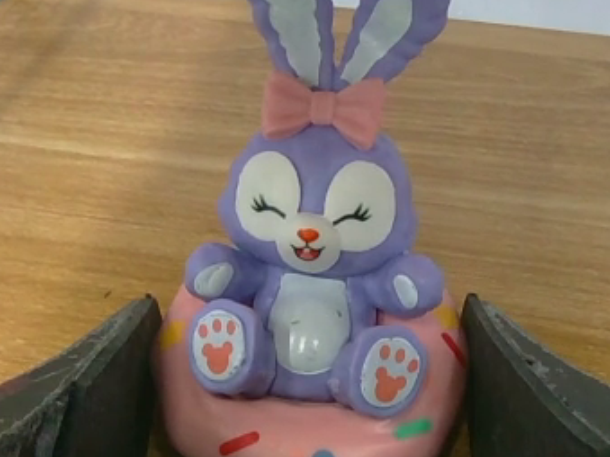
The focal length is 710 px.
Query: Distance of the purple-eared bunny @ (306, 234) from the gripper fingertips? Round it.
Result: I'd put it at 3 cm.
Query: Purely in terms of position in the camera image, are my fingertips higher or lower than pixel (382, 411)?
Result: The fingertips are higher in the camera image.
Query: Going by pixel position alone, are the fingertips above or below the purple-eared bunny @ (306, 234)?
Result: In the photo, the fingertips are below the purple-eared bunny @ (306, 234).
